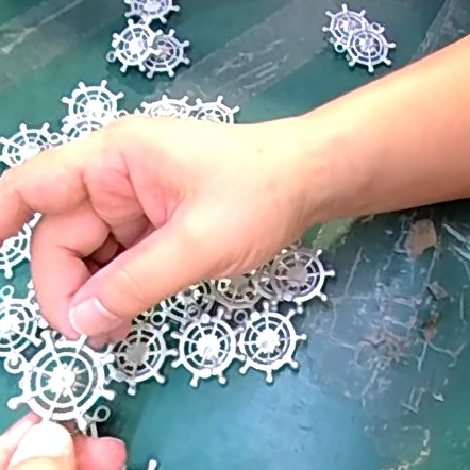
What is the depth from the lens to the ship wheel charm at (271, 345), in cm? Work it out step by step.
Edge pixels: (270, 309), (270, 381)
True size across the view ≈ 3.2 cm
Size in pixels = 381 − 309 = 72 px
Focal length ≈ 600 px
Depth = focal length × true size ÷ size in pixels = 600 × 3.2 ÷ 72 = 26.7 cm
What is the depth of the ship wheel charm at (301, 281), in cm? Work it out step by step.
Edge pixels: (269, 274), (334, 274)
True size across the view ≈ 3.0 cm
Size in pixels = 334 − 269 = 65 px
Depth = focal length × true size ÷ size in pixels = 600 × 3.0 ÷ 65 = 27.7 cm
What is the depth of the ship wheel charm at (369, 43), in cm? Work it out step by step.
Edge pixels: (370, 22), (370, 74)
True size across the view ≈ 3.1 cm
Size in pixels = 74 − 22 = 52 px
Depth = focal length × true size ÷ size in pixels = 600 × 3.1 ÷ 52 = 35.8 cm
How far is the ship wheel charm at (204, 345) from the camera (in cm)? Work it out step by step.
Edge pixels: (204, 314), (204, 380)
True size across the view ≈ 2.9 cm
Size in pixels = 380 − 314 = 66 px
Depth = focal length × true size ÷ size in pixels = 600 × 2.9 ÷ 66 = 26.4 cm
